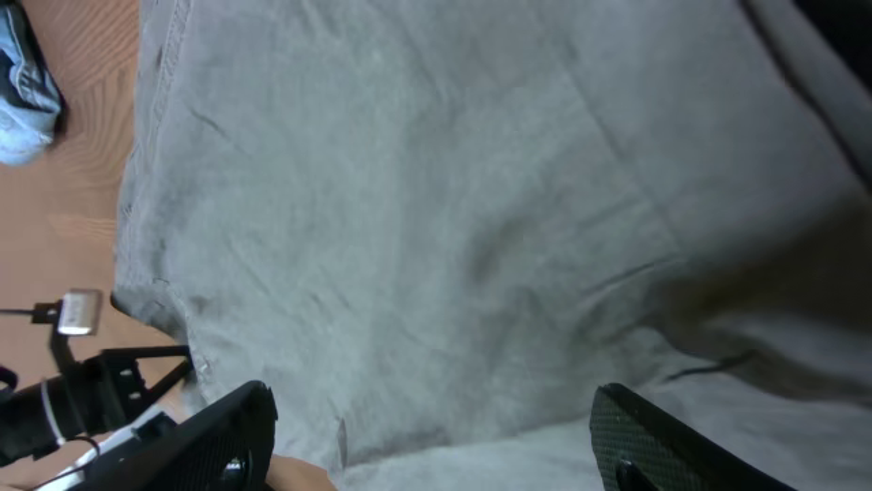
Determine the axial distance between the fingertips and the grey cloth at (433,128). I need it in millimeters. 85
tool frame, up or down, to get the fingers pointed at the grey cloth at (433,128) up
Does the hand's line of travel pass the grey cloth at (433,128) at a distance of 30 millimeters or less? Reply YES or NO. NO
